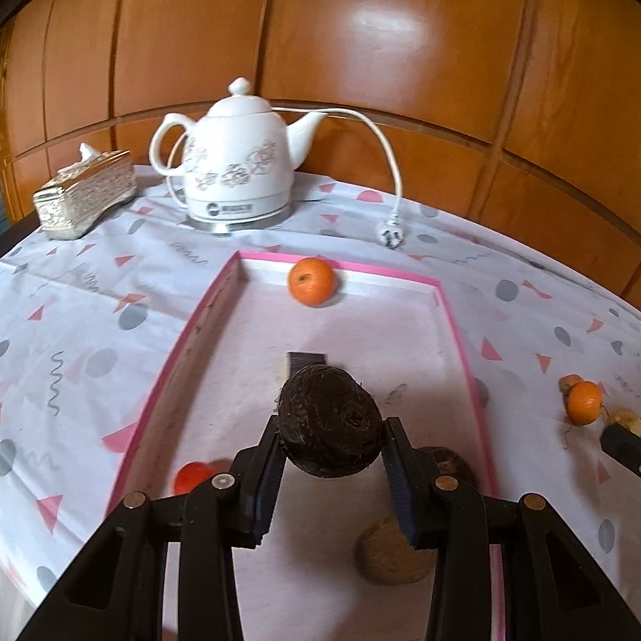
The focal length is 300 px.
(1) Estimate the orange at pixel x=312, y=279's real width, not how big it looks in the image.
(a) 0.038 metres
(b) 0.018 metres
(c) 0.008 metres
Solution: a
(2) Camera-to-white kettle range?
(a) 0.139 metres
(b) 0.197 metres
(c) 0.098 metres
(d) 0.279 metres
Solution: d
